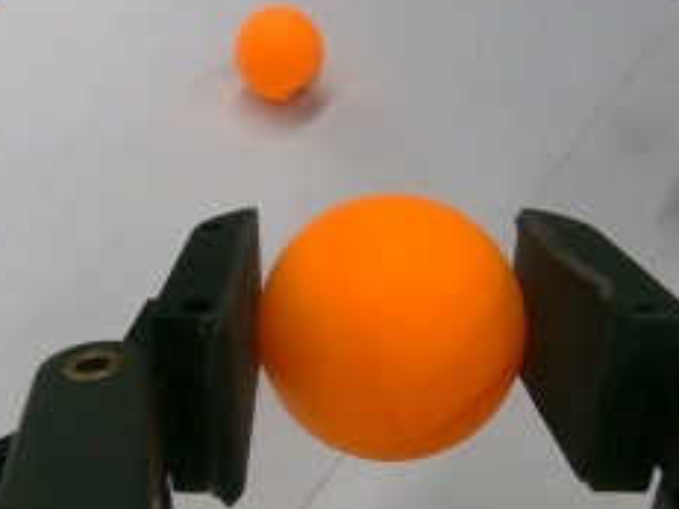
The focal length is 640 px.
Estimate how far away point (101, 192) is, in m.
0.259
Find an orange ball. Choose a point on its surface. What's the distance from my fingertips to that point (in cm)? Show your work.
Where the fingertips would meet: pixel (374, 290), depth: about 10.8 cm
Orange ball: pixel (280, 54), depth: about 27.6 cm
Forward = object depth - fingertip depth = 27.6 - 10.8 = 16.8 cm
Right of the fingertips: about -3.3 cm
Down from the fingertips: about -10.9 cm
Straight-line distance = sqrt(forward^2 + right^2 + down^2) = sqrt(16.8^2 + (-3.3)^2 + (-10.9)^2) = 20.3 cm
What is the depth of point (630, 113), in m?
0.321
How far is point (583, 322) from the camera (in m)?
0.087
